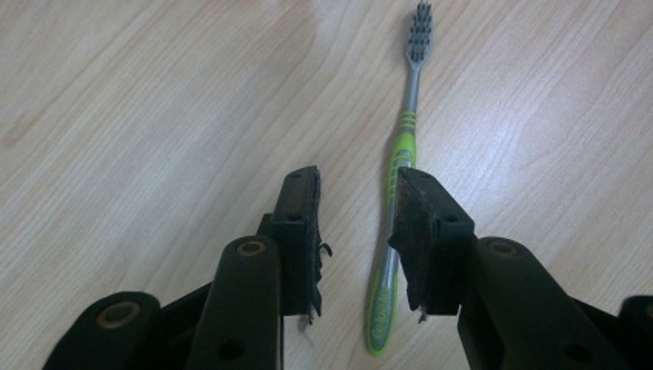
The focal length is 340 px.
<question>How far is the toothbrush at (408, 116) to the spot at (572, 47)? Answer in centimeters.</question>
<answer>10.0cm</answer>
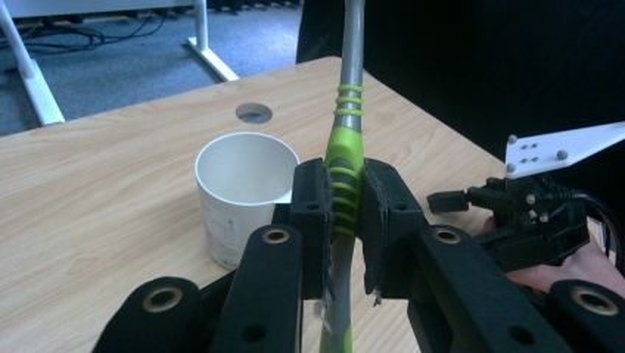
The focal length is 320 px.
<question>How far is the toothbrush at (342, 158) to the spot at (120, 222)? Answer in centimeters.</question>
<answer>26.9cm</answer>
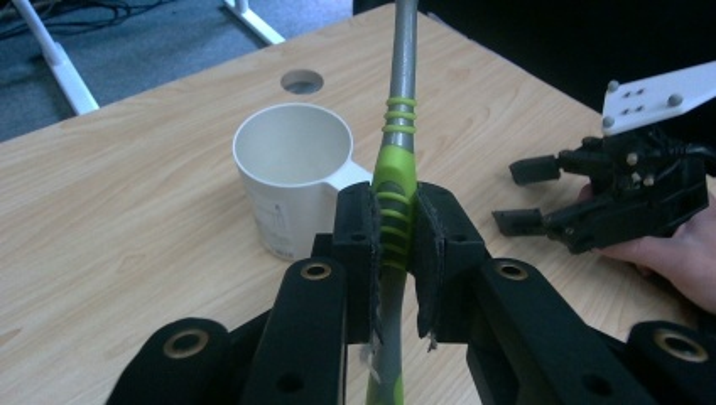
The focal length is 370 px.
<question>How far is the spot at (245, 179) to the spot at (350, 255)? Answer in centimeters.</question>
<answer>16.0cm</answer>
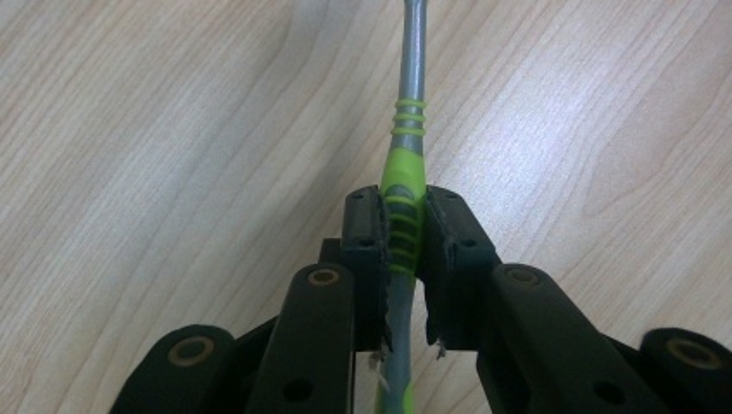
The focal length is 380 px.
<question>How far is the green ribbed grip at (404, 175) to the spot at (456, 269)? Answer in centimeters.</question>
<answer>3.1cm</answer>
